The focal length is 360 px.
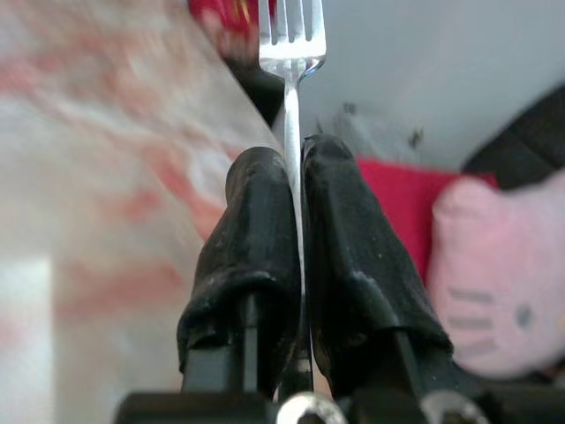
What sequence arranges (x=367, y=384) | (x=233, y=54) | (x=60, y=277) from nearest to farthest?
(x=367, y=384)
(x=60, y=277)
(x=233, y=54)

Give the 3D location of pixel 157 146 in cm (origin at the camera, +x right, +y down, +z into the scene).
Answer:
(-10.7, -5.5, 29.9)

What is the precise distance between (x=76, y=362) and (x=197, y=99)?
29.5cm

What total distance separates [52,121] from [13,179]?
7.2cm

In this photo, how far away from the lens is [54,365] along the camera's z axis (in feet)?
0.520

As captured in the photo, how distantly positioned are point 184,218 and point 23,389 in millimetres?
131

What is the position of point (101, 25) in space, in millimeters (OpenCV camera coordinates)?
(-223, -228, 426)

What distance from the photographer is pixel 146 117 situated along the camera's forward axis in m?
0.323

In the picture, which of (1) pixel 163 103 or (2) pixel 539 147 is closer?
(1) pixel 163 103

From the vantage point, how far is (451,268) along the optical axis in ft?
1.879

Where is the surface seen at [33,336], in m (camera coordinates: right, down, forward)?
(-0.116, 0.058, 0.162)

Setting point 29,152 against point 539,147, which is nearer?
point 29,152

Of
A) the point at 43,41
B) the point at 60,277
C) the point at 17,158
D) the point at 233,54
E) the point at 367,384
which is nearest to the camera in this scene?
the point at 367,384

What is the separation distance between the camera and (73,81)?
31.7 cm

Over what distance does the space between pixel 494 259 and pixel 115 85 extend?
0.575 metres

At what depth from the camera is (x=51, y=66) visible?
12.62 inches

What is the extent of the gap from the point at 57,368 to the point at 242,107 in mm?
328

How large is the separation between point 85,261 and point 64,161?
0.289 feet

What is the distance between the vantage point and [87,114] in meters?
0.292

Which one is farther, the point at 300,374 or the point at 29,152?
the point at 29,152

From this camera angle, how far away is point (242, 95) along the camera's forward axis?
0.439 meters

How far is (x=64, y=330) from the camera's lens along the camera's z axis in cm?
17.0

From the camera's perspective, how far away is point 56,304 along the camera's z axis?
0.177 m
